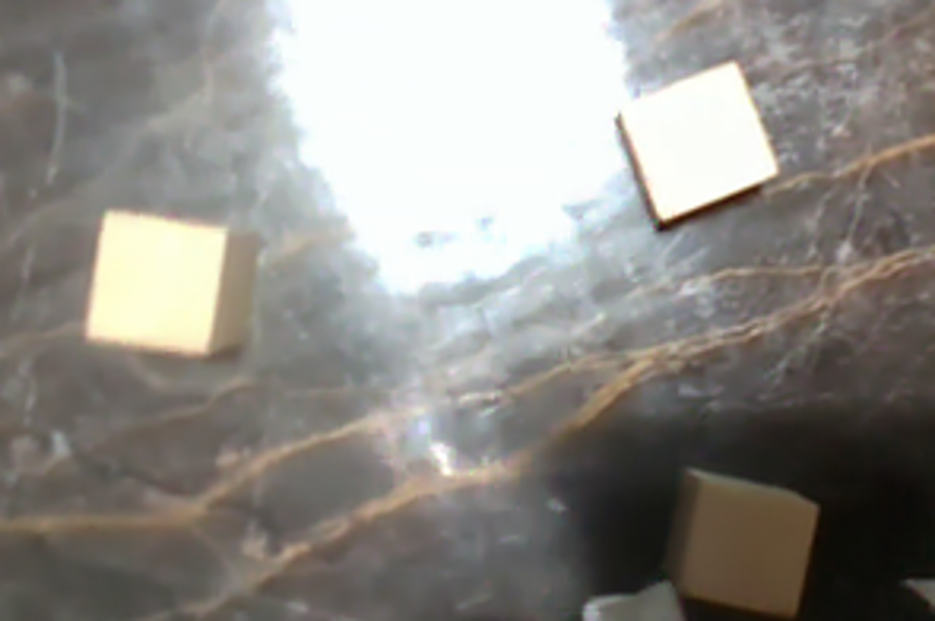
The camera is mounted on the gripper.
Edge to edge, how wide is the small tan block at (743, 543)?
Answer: 0.022 meters.
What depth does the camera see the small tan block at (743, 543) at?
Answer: 0.229 meters.
